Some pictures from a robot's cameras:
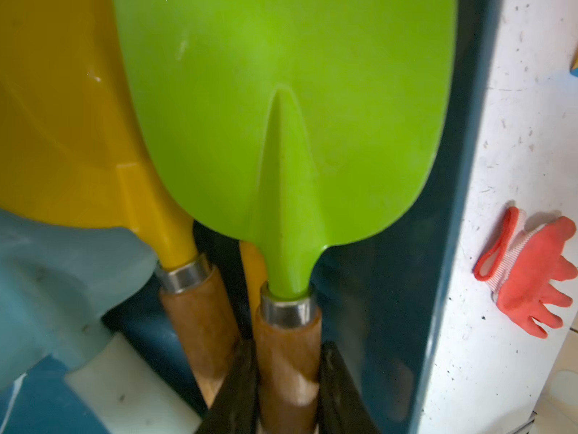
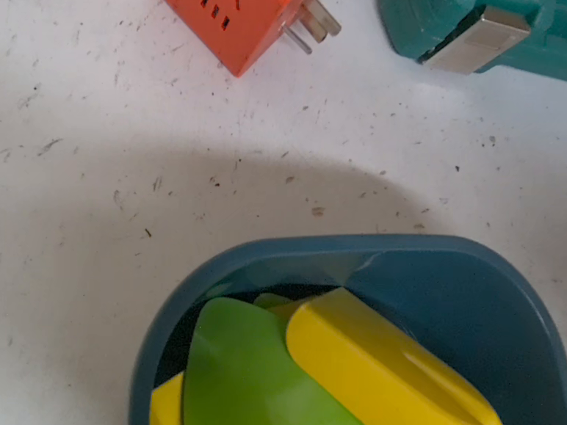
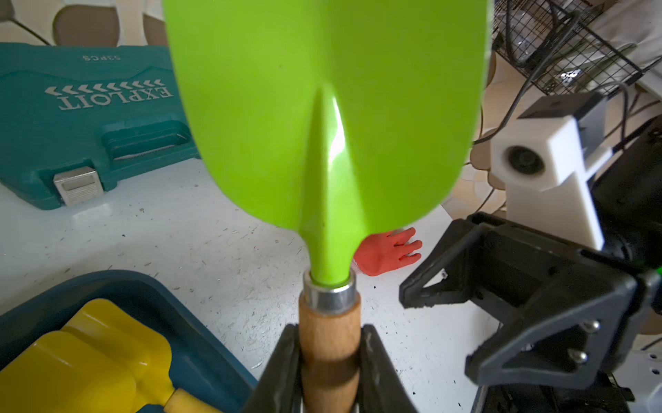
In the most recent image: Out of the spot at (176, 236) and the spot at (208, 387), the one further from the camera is the spot at (176, 236).
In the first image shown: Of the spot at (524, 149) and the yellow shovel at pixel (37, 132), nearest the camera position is the yellow shovel at pixel (37, 132).
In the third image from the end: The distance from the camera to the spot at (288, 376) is 0.073 metres.
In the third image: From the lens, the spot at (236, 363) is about 0.217 metres away.
